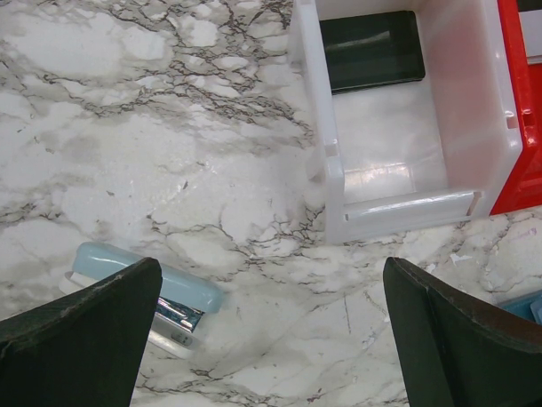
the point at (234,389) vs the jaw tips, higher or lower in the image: lower
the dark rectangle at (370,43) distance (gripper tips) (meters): 0.22
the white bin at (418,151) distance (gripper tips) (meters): 0.20
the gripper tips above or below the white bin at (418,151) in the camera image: below
